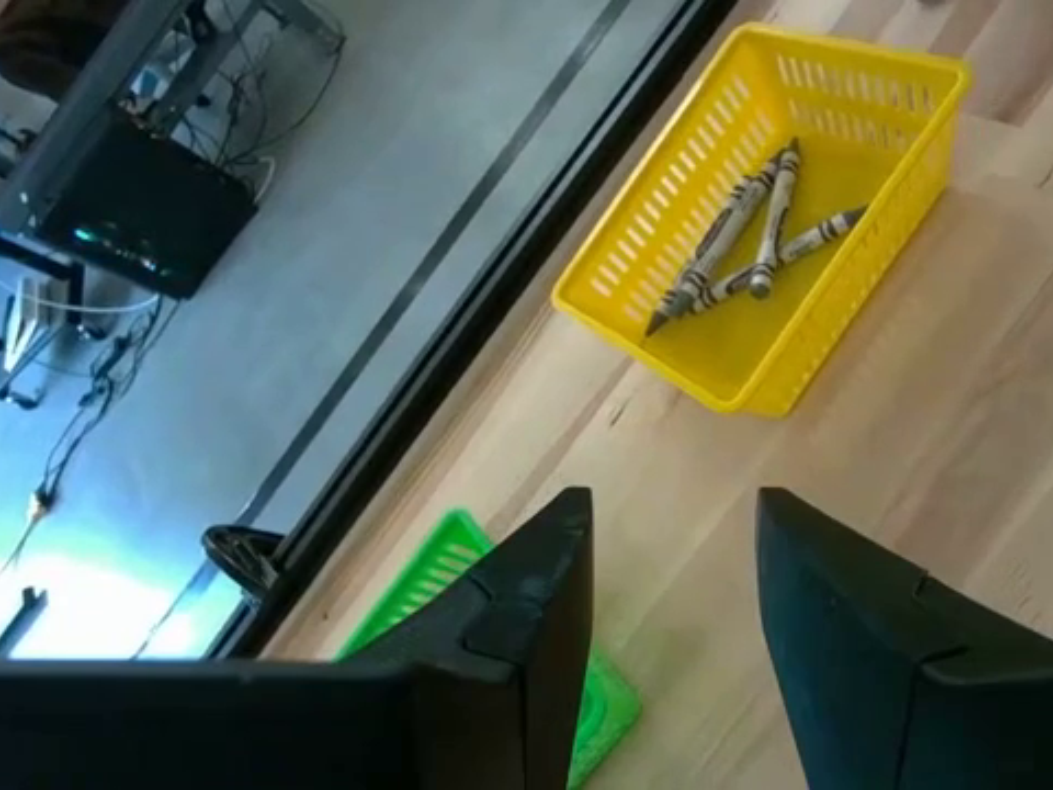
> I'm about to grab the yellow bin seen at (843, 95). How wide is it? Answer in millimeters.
160 mm
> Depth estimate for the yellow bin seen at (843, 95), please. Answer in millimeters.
299 mm
